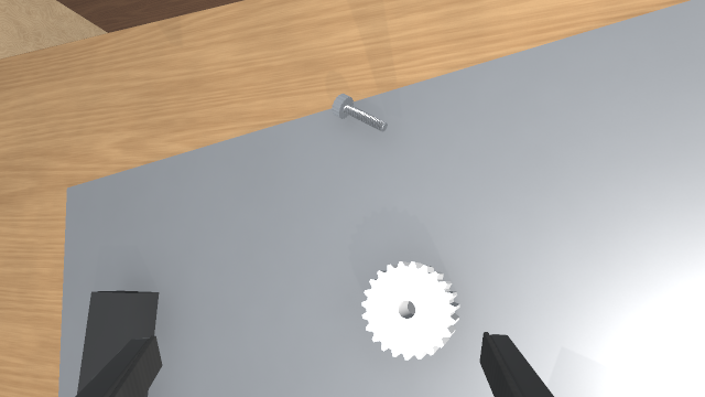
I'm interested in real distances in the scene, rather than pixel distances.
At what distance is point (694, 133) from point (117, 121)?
0.381 m

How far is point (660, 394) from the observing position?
0.174 meters

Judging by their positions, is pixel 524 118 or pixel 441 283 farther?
pixel 524 118

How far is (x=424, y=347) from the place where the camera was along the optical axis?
190 mm

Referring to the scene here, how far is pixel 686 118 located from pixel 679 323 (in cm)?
9.5

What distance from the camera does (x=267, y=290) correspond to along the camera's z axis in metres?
0.249

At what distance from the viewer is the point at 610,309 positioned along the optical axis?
18.6cm

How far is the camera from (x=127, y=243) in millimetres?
295

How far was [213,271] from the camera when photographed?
0.869 feet

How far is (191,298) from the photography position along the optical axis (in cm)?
26.7

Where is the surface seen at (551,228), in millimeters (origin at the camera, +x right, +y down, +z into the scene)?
(100, 15, 201)

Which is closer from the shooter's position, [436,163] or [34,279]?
[436,163]

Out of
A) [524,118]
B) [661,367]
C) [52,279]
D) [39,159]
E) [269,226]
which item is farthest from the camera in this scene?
[39,159]

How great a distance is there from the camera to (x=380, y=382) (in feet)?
0.706

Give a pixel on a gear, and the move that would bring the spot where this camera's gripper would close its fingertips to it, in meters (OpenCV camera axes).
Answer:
[397, 313], offset (0.032, 0.009, 0.069)

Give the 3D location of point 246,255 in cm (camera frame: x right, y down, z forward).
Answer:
(-6.9, 3.7, 25.9)

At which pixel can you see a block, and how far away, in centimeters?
[115, 326], 25.5 centimeters

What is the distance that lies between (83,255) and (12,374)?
0.111m

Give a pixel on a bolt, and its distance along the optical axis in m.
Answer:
[347, 109], 0.242 m

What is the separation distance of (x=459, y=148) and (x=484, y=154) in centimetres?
1.4
